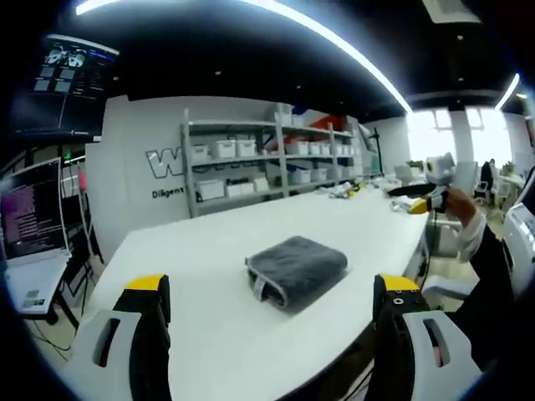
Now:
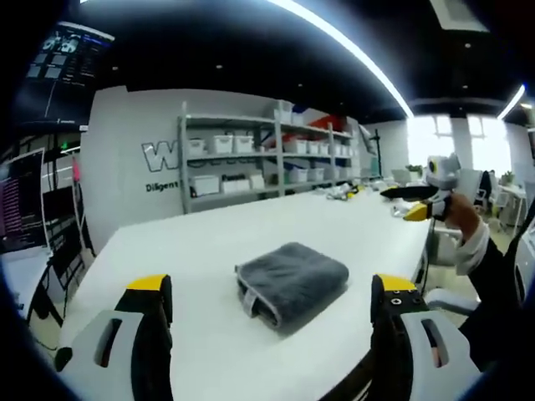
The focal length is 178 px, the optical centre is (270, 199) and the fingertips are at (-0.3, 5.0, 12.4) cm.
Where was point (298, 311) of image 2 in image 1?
[303, 292]
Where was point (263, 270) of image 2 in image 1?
[271, 259]
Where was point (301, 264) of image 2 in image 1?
[304, 253]
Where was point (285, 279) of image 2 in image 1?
[291, 265]
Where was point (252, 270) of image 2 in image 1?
[261, 260]
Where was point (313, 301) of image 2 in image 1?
[316, 283]
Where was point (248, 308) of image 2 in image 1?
[258, 293]
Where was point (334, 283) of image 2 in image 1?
[335, 269]
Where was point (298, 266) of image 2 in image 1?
[301, 254]
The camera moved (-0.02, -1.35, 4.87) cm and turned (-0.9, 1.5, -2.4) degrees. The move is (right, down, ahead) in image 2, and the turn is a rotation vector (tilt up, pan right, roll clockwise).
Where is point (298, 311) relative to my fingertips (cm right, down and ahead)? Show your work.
Match in image 1: (303, 292)
Lens distortion: too large to triangulate
Estimated depth: about 23.7 cm
Right of the camera: about 4.3 cm
Down from the camera: about 17.6 cm
Offset = (right, down, depth) - fingertips = (4.3, 17.6, 23.7) - (-0.3, 5.0, 12.4) = (4.6, 12.6, 11.3) cm
Between the fingers? no
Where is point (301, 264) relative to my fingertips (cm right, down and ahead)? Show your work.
Match in image 1: (304, 253)
Lens distortion: too large to triangulate
Estimated depth: about 35.0 cm
Right of the camera: about 6.4 cm
Down from the camera: about 13.6 cm
Offset = (right, down, depth) - fingertips = (6.4, 13.6, 35.0) - (-0.3, 5.0, 12.4) = (6.7, 8.6, 22.6) cm
Between the fingers? no
